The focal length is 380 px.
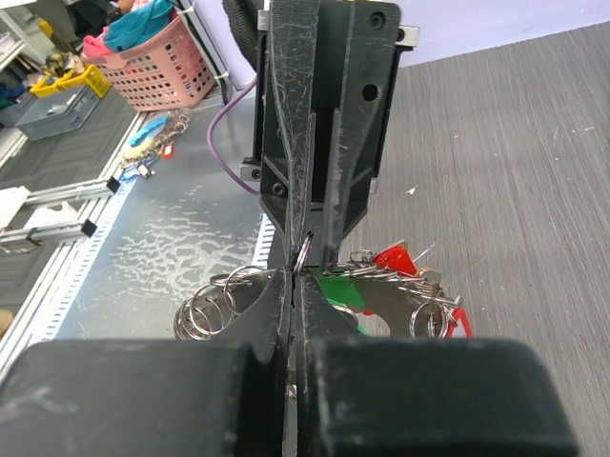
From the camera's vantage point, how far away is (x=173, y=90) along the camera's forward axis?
0.859 meters

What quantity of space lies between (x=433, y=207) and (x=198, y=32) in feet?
1.970

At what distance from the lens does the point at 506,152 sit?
1.713 ft

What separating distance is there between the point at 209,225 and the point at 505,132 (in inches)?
19.00

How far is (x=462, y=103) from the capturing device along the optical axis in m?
0.608

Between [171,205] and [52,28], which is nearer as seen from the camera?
[171,205]

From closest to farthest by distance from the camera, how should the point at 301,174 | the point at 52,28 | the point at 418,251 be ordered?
the point at 301,174
the point at 418,251
the point at 52,28

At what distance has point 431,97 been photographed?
0.642 meters

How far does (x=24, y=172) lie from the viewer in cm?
291.1

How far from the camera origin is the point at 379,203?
545 mm

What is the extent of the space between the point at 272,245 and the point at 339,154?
1.335 ft

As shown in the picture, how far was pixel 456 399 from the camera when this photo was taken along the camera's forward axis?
1.23 inches

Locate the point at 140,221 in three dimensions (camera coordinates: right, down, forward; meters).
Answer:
(-0.302, -0.022, 0.707)

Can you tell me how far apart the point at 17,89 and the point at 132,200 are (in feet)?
12.780

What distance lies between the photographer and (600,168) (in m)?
0.460

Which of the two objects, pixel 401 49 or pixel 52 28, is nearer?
pixel 401 49

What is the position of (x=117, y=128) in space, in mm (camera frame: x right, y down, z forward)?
(-1376, -792, 2808)
